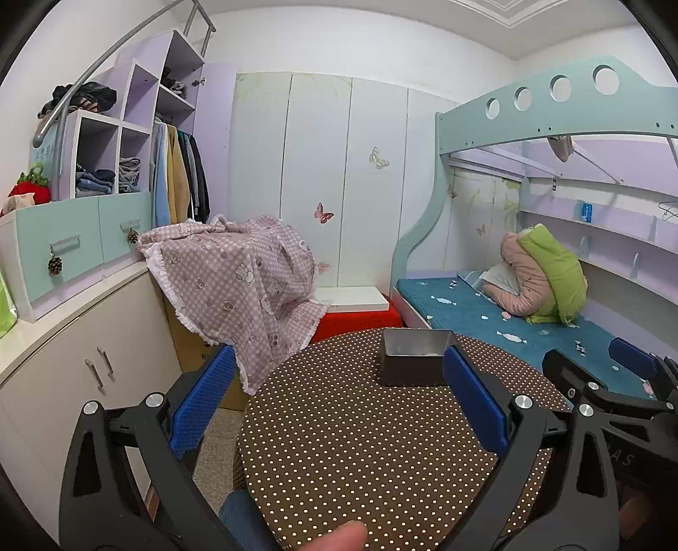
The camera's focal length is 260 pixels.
<question>From the camera, how far is the spot at pixel (412, 55)? Report lengths in inches. Tell me briefly.</question>
<answer>The depth of the spot at pixel (412, 55) is 53.4 inches.</answer>
<question>Given the spot at pixel (439, 349) and the spot at pixel (334, 477), return the one closer to the camera. Answer in a sentence.</question>
<answer>Between the spot at pixel (334, 477) and the spot at pixel (439, 349), the nearer to the camera turns out to be the spot at pixel (334, 477).</answer>
<question>For the spot at pixel (300, 289) and the spot at pixel (170, 331), whose distance to the camera is larger? Answer in a sentence.</question>
<answer>When the spot at pixel (300, 289) and the spot at pixel (170, 331) are compared by camera distance, the farther is the spot at pixel (300, 289).</answer>
<question>How far are the spot at pixel (300, 289) and the spot at pixel (270, 243) from each other? Report lengths in inches. Answer in a sentence.</question>
<answer>Taking depth into account, the spot at pixel (300, 289) and the spot at pixel (270, 243) are 13.5 inches apart.</answer>
